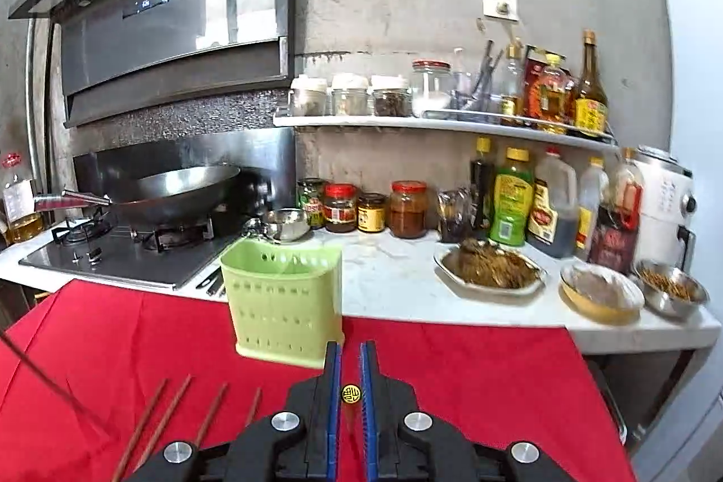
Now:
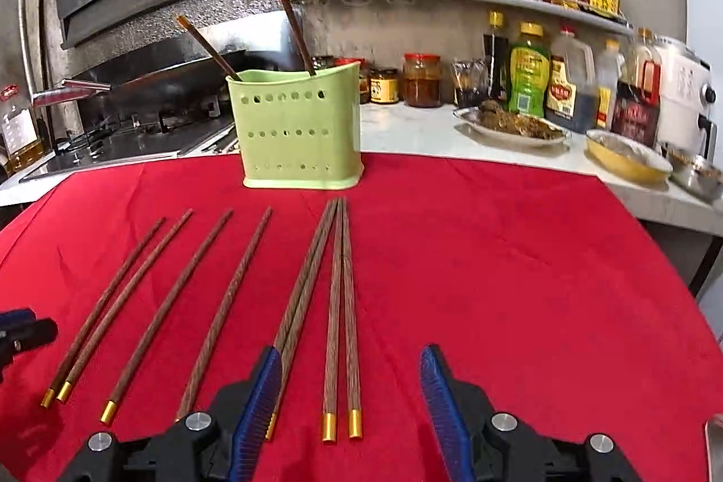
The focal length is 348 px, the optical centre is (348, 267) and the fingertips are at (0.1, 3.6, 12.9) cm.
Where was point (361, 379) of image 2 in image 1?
out of view
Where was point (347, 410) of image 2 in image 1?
out of view
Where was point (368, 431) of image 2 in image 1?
out of view
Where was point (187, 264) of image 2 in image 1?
[192, 443]
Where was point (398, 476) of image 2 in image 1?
out of view
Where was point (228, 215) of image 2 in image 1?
[224, 390]
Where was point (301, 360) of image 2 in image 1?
out of view
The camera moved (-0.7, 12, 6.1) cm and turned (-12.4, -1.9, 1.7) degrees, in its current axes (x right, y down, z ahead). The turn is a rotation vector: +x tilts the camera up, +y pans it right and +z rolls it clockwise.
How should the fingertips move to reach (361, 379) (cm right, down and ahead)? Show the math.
Same point in image 1: out of view, so can't triangulate
Depth ~ 19.1 cm
Right of the camera ~ 0.7 cm
Down from the camera ~ 6.4 cm
From the fingertips = (right, down, depth) - fingertips = (0.7, 6.4, 19.1) - (0.1, 3.6, 12.9) = (0.6, 2.8, 6.2) cm
Between the fingers? no
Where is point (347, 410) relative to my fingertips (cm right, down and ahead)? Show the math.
Same point in image 1: out of view, so can't triangulate
Depth ~ 17.5 cm
Right of the camera ~ -0.1 cm
Down from the camera ~ 7.7 cm
From the fingertips = (right, down, depth) - fingertips = (-0.1, 7.7, 17.5) - (0.1, 3.6, 12.9) = (-0.2, 4.1, 4.6) cm
Between the fingers? no
